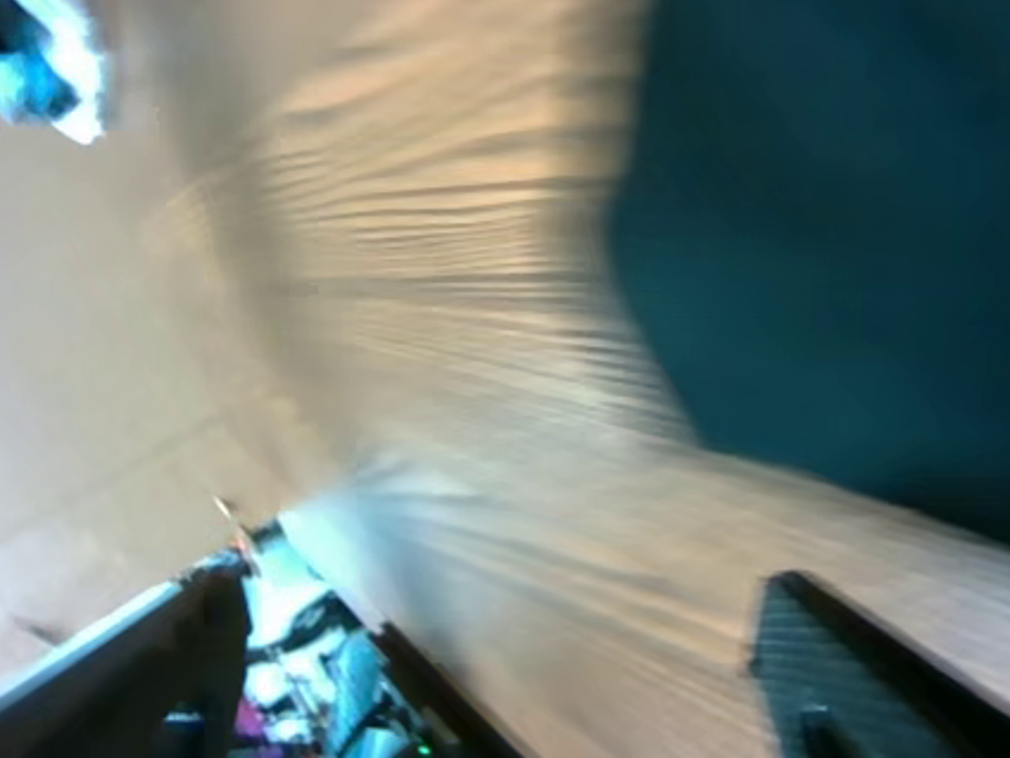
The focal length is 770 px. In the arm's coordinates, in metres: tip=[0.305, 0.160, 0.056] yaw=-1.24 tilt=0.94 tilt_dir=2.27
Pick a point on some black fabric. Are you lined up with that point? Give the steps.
Black fabric: at (939, 243)
Where the gripper would land, going straight down: (834, 366)
Error right in the image: about 0.007 m
Error up in the image: about 0.029 m
Image right, in the arm's axes = (cos(yaw), sin(yaw)) = (cos(-1.24), sin(-1.24)) = (0.325, -0.946)
Image up, in the arm's axes = (-sin(yaw), cos(yaw)) = (0.946, 0.325)
Move = error right * image right + error up * image up = 0.007 * (0.325, -0.946) + 0.029 * (0.946, 0.325) = (0.030, 0.003) m
Goal = tip + move = (0.305, 0.160) + (0.030, 0.003) = (0.335, 0.163) m
Distance to move = sqrt(0.030^2 + 0.003^2) = 0.030 m
Lined up (within 0.02 m)? 0.030 >= 0.02, so no
